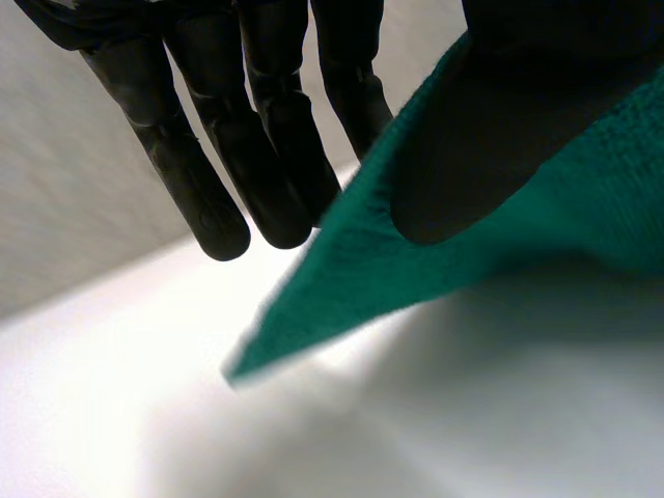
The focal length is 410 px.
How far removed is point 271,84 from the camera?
14.6 cm

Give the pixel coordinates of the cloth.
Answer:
(540, 239)

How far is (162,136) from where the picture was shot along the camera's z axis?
130mm

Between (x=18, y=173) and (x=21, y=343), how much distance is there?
0.212 metres

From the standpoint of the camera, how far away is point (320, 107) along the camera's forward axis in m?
0.727

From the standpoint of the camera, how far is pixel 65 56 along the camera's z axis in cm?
50.0

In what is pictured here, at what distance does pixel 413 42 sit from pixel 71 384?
0.836 metres

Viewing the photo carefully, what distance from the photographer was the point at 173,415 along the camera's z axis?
238 millimetres

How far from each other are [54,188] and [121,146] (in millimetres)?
99

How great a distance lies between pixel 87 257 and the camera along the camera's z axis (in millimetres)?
545

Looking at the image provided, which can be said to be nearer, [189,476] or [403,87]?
[189,476]

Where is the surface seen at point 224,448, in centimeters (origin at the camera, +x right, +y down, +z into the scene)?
(-5.5, 9.9, 20.5)

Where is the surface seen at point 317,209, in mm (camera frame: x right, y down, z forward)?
(-5, -15, 143)

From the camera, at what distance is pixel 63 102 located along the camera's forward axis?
505 mm

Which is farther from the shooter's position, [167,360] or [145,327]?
[145,327]

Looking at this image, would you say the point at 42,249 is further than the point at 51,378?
Yes

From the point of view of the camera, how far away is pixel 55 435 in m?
0.250

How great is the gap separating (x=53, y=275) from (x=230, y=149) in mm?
514
